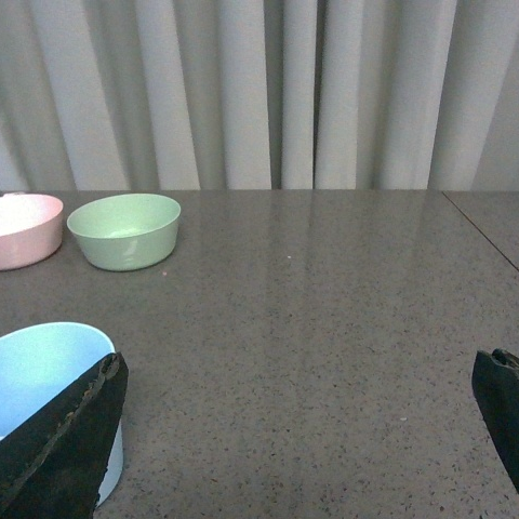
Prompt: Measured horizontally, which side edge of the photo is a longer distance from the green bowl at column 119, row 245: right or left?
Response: right

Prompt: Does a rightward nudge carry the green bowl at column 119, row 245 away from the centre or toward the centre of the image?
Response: toward the centre

